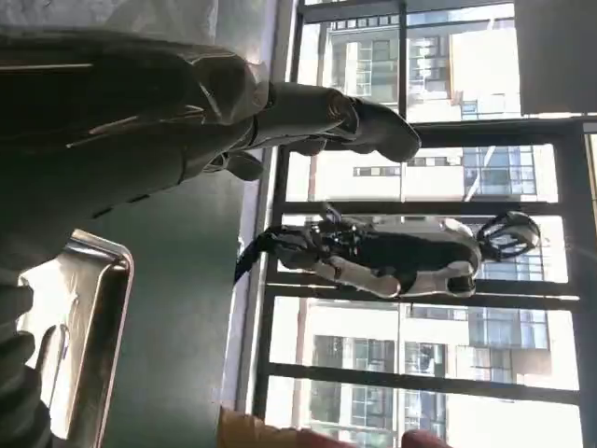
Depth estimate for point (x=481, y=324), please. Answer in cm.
180.6 centimeters
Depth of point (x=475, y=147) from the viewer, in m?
1.995 meters
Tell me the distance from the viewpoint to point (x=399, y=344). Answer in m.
1.908 meters
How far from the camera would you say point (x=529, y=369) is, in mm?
1688 millimeters
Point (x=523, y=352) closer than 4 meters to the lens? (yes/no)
yes
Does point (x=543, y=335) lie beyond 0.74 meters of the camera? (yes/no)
yes
